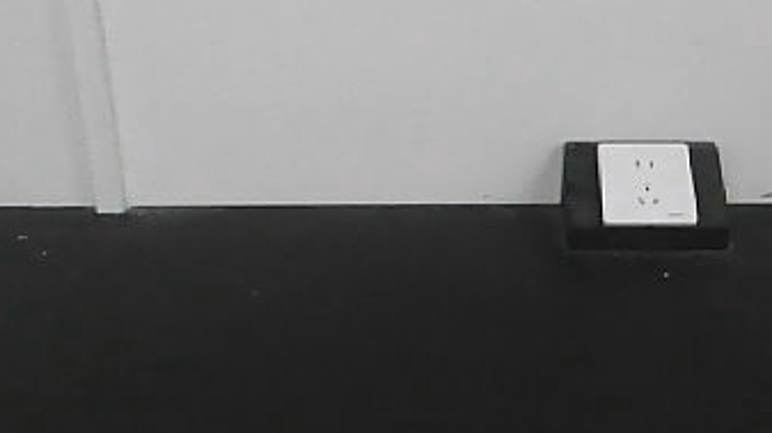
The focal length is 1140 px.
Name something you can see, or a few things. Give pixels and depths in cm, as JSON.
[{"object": "black socket housing box", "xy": [617, 195], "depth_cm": 102.6}]
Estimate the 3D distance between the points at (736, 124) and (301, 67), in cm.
40.8
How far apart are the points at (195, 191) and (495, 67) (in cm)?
31.3
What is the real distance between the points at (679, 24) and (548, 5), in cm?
11.9
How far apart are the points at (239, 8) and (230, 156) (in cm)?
15.0
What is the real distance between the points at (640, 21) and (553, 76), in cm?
9.4
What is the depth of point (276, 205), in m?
1.094
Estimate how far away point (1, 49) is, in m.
1.045
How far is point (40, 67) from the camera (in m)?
1.050
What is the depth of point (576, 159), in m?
1.071
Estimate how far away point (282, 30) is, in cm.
102.5
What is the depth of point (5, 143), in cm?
108.3
